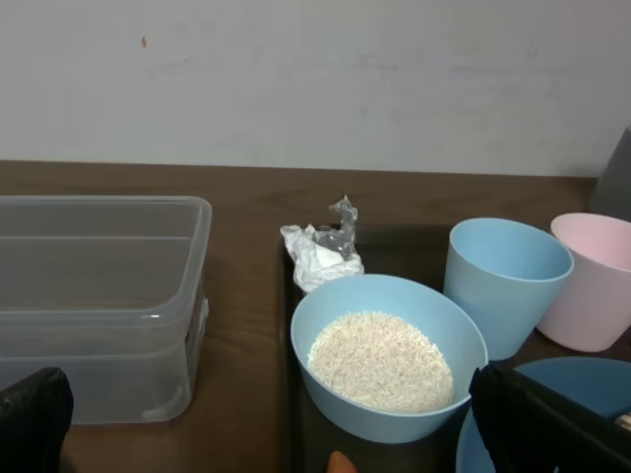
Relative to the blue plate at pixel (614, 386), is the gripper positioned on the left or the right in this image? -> Left
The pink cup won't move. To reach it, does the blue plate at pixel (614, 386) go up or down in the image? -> Up
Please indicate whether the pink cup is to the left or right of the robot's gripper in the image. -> Right
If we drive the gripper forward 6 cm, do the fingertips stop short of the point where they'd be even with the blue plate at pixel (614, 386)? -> Yes
